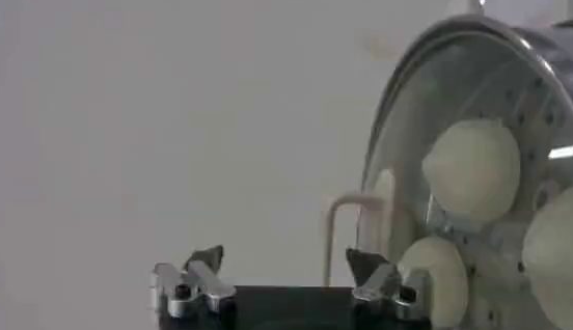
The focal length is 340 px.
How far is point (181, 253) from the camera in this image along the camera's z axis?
580mm

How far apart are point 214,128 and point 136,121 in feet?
0.442

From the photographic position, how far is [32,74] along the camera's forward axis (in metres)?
0.583

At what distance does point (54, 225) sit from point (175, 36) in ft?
1.286

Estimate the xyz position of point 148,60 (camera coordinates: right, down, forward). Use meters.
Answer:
(-0.240, -0.182, 0.590)

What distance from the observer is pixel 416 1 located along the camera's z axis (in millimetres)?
619

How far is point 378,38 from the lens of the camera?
60.8cm

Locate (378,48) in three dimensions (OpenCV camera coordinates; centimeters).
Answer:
(15.9, -20.3, 60.7)

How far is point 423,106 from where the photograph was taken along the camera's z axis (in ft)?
1.020

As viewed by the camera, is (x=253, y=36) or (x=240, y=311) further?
(x=253, y=36)

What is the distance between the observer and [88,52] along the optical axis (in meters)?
0.588

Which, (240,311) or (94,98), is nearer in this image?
(240,311)

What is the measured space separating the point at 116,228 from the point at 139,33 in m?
0.342

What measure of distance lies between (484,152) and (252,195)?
41.1 cm

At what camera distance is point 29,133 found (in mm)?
577

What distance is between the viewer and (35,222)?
57.4 cm

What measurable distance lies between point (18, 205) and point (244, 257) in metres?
0.408

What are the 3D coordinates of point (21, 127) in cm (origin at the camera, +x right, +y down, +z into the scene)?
(-46.4, -6.6, 57.7)

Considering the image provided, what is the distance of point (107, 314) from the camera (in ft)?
1.848

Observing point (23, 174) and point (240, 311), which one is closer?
point (240, 311)

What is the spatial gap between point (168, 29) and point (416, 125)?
0.469m
